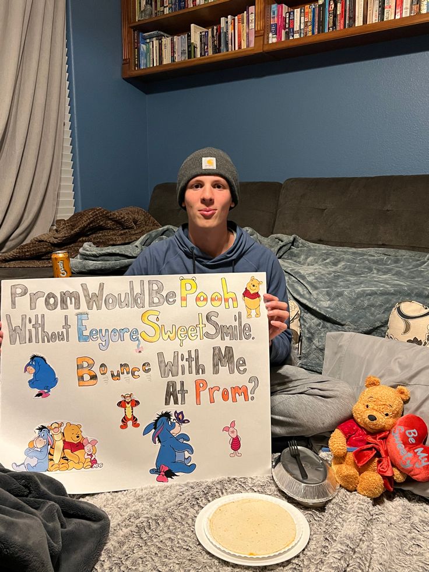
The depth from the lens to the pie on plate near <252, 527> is 1856 millimetres.
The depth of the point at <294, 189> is 3585 millimetres.
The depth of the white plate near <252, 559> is 1765 millimetres.
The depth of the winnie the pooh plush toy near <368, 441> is 2062 millimetres.
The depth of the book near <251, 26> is 3697 millimetres.
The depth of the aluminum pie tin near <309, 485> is 1945 millimetres.
